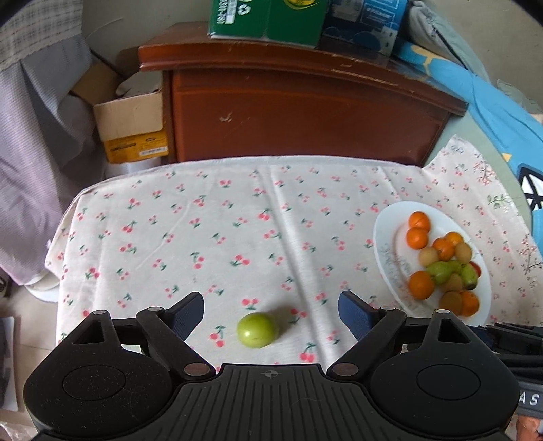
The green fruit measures 1.3 inches across.
